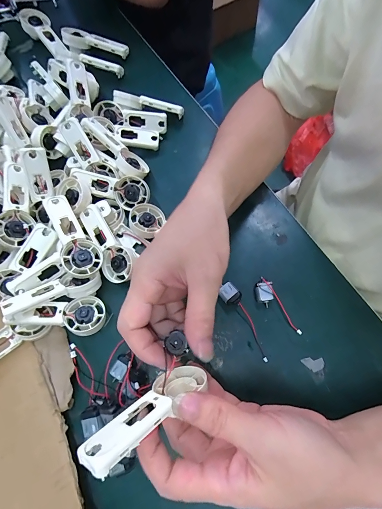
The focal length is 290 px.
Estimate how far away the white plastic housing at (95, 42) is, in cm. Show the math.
Endpoints: (61, 36), (129, 49)
Real span ≈ 9.8 cm
Apparent span = √((129 - 61)² + (49 - 36)²) = 69 px
Depth = focal length × real span / apparent span = 290 × 9.8 / 69 = 41.2 cm
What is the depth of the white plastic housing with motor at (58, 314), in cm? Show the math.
Endpoints: (10, 323), (105, 310)
Real span ≈ 9.7 cm
Apparent span = √((105 - 10)² + (323 - 310)²) = 96 px
Depth = focal length × real span / apparent span = 290 × 9.7 / 96 = 29.3 cm
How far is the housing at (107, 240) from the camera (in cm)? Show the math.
Endpoints: (93, 204), (126, 282)
Real span ≈ 9.4 cm
Apparent span = √((126 - 93)² + (282 - 204)²) = 85 px
Depth = focal length × real span / apparent span = 290 × 9.4 / 85 = 32.1 cm
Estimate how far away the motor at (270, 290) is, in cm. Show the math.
Endpoints: (263, 277), (298, 335)
Real span ≈ 7.3 cm
Apparent span = √((298 - 263)² + (335 - 277)²) = 68 px
Depth = focal length × real span / apparent span = 290 × 7.3 / 68 = 31.1 cm
